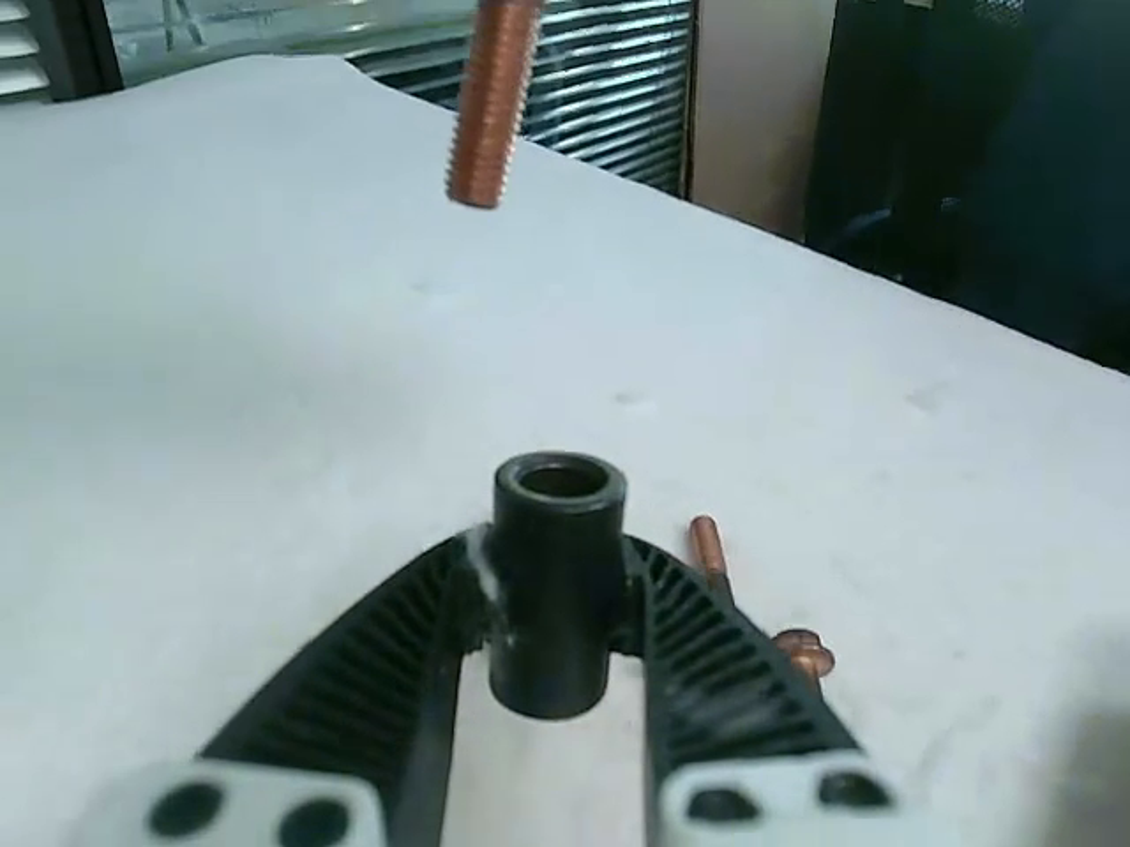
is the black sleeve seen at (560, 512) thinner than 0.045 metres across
yep
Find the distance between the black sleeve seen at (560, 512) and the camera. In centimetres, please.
roughly 11.1 centimetres
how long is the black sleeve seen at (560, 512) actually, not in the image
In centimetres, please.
roughly 4.1 centimetres
